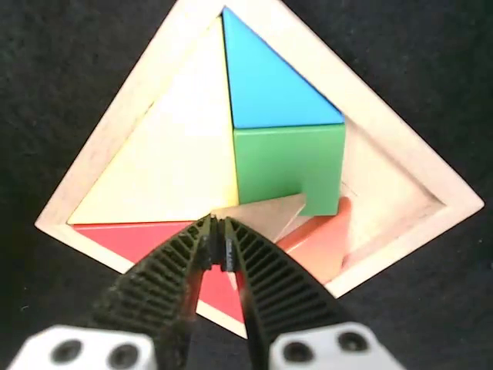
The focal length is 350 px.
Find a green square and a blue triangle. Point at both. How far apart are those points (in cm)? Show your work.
Green square: at (289, 165), depth ≈ 12.4 cm
Blue triangle: at (269, 77), depth ≈ 10.8 cm
Offset across the image ≈ 2.8 cm
Depth offset = 12.4 - 10.8 = 1.6 cm
Straight-line distance = √(offset across the image² + depth offset²) = √(2.8² + 1.6²) = 3.2 cm
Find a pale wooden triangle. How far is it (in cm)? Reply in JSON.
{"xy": [266, 210], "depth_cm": 12.7}
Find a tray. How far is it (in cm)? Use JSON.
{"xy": [127, 116], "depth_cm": 11.8}
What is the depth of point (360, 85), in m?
0.108
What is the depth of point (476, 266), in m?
0.154
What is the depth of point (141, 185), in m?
0.133
